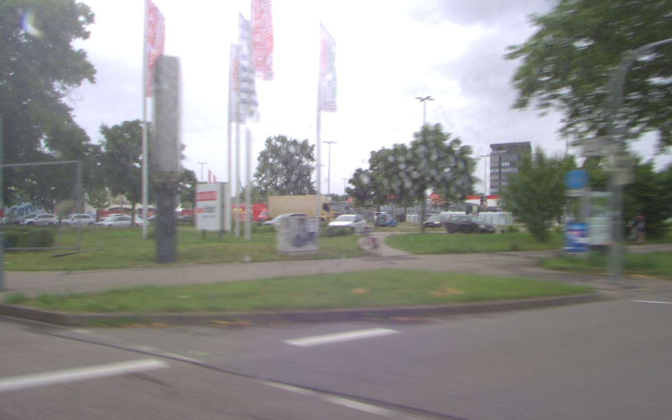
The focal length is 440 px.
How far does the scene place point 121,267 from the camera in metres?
11.5

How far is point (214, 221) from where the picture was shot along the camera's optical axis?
19020 mm

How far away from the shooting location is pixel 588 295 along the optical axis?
834cm

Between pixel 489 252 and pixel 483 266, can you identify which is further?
pixel 489 252

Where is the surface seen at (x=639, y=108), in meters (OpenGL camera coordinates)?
(12.12, 3.90, -17.78)

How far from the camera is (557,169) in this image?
72.8ft

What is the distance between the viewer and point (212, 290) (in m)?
7.79

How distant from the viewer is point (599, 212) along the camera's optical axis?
48.4 ft

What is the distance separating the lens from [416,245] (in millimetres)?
18632

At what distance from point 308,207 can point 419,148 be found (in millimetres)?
25080

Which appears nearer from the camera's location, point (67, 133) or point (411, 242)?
point (411, 242)

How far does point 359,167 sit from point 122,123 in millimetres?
21907

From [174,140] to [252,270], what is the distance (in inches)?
148

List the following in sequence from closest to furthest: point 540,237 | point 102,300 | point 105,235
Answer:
point 102,300, point 105,235, point 540,237

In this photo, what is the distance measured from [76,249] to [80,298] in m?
8.74

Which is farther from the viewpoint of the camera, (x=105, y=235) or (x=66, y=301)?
(x=105, y=235)

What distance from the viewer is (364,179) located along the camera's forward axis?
150ft

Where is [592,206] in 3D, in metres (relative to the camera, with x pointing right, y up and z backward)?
(8.41, 0.11, -14.52)

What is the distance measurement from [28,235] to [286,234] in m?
10.8

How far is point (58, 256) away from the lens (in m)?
13.2

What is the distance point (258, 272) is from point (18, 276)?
554cm

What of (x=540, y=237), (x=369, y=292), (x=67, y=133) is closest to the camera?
(x=369, y=292)

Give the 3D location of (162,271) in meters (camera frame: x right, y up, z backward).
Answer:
(-4.40, -1.50, -11.01)
